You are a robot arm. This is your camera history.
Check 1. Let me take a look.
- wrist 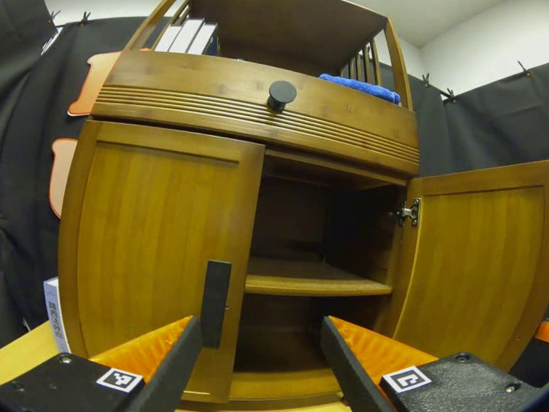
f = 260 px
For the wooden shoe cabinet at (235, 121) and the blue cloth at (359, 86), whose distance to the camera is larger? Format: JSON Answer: {"estimate": "blue cloth"}
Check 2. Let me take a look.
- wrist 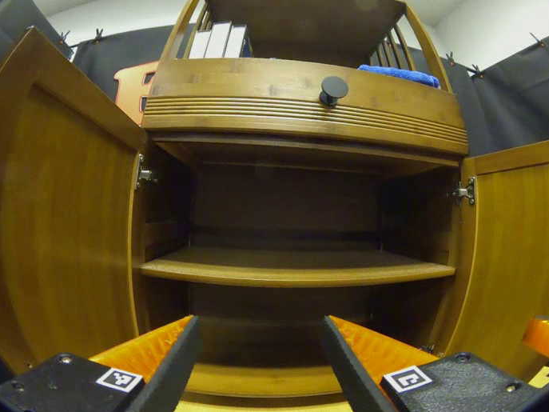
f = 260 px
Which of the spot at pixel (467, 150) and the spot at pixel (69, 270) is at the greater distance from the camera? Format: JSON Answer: {"estimate": "spot at pixel (467, 150)"}
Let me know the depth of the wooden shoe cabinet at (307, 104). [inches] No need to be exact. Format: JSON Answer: {"estimate_in": 13}
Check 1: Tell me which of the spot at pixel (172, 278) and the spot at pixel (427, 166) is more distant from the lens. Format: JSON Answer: {"estimate": "spot at pixel (427, 166)"}
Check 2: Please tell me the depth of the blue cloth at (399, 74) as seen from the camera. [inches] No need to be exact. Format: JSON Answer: {"estimate_in": 15}
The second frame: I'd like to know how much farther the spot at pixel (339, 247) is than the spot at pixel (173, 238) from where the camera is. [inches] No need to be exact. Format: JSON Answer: {"estimate_in": 7}
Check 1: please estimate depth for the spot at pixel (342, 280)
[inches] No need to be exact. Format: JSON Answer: {"estimate_in": 17}
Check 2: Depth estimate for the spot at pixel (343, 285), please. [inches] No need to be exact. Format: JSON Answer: {"estimate_in": 14}
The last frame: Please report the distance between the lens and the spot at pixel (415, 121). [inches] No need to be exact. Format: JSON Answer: {"estimate_in": 14}
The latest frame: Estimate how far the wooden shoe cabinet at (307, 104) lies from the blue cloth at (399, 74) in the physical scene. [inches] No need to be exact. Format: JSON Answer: {"estimate_in": 9}
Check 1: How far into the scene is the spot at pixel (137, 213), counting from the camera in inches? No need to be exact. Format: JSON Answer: {"estimate_in": 12}
